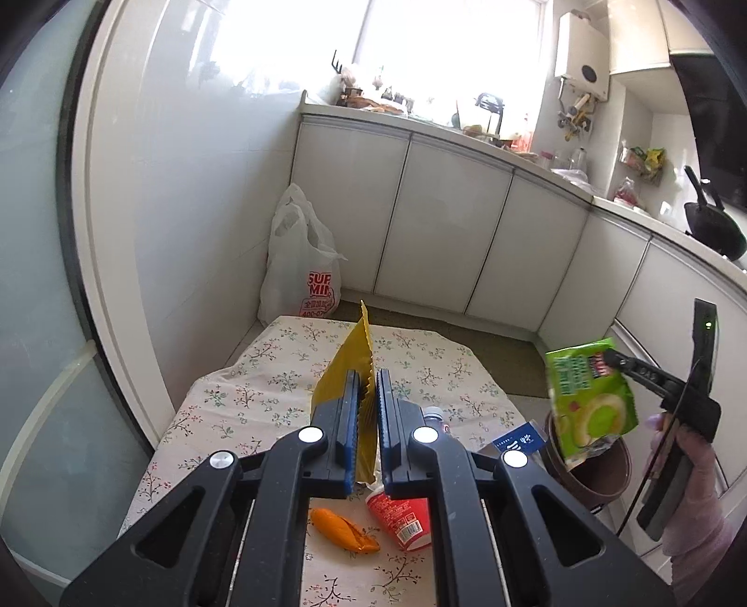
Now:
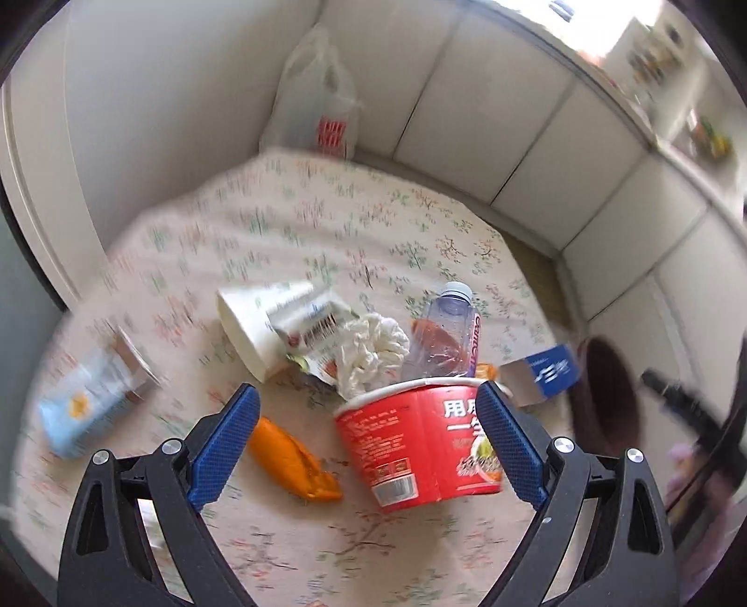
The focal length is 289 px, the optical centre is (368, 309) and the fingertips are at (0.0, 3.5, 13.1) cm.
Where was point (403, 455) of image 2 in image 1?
[410, 511]
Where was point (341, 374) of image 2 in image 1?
[367, 476]
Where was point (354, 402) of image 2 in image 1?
[377, 490]
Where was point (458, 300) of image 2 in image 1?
[434, 420]
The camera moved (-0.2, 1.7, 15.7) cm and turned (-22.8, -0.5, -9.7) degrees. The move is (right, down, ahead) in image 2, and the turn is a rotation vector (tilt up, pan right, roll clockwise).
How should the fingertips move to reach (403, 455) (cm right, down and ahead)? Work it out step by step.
In image 1: (410, 511)
Lens distortion: too large to triangulate
Estimated depth ≈ 16.8 cm
Right of the camera ≈ 2.3 cm
Down from the camera ≈ 9.4 cm
Offset = (right, down, depth) - fingertips = (2.3, 9.4, 16.8) - (0.0, 3.5, 13.1) = (2.3, 5.9, 3.7) cm
Between the fingers? no
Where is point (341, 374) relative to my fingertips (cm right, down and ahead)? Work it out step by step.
In image 1: (367, 476)
Lens distortion: too large to triangulate
Estimated depth ≈ 20.4 cm
Right of the camera = (x - centre x) * depth / focal length = (341 - 368) * 20.4 / 289 = -1.9 cm
Down from the camera = (y - centre y) * depth / focal length = (374 - 309) * 20.4 / 289 = 4.6 cm
Offset = (right, down, depth) - fingertips = (-1.9, 4.6, 20.4) - (0.0, 3.5, 13.1) = (-1.9, 1.1, 7.3) cm
Between the fingers? no
